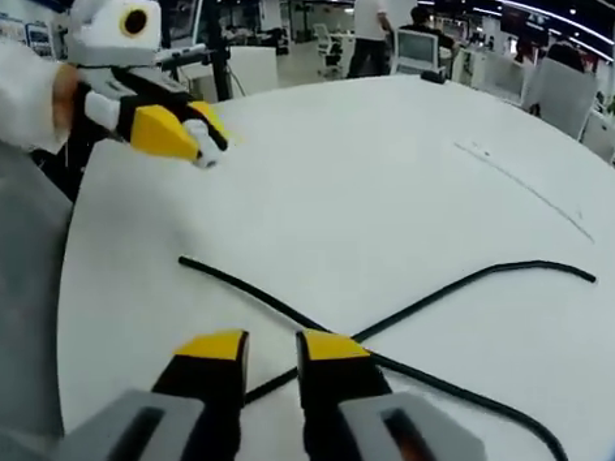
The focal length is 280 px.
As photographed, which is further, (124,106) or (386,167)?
(386,167)

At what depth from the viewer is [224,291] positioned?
201mm

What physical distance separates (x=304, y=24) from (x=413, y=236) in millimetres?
6465

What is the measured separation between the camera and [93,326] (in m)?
0.164

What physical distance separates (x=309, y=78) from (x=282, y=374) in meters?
4.385

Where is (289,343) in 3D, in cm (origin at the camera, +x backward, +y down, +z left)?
(-17.1, 7.4, 1.0)

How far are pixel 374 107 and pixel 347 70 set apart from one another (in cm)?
383.1

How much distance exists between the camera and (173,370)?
74 millimetres

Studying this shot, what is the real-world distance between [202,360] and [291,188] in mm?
240

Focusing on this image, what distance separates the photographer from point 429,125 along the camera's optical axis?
1.498 feet

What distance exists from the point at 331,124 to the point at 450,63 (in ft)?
11.285

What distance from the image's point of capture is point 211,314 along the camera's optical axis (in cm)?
18.5

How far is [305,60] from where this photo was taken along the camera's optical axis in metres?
4.578

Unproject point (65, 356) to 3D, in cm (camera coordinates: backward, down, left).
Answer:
(-13.7, 10.8, 18.6)

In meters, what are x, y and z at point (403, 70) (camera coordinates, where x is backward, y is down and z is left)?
(-2.106, -1.426, -0.922)

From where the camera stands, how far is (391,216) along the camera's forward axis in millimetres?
264

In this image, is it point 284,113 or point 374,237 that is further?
point 284,113

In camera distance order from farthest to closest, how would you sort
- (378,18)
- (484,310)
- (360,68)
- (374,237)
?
(360,68) > (378,18) > (374,237) > (484,310)

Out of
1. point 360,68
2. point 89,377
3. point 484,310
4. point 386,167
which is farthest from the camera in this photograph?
point 360,68

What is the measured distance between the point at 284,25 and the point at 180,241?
6.476 meters

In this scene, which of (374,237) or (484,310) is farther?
(374,237)

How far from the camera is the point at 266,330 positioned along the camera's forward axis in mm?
177

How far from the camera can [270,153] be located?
37.0 cm
